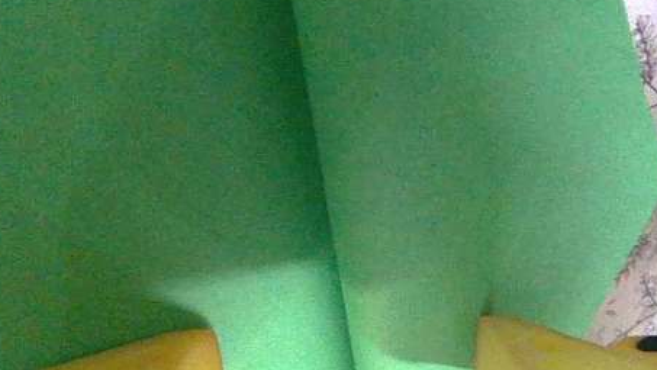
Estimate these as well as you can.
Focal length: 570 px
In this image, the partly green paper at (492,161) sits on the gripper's right.
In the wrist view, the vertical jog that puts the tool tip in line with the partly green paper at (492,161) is three centimetres up.
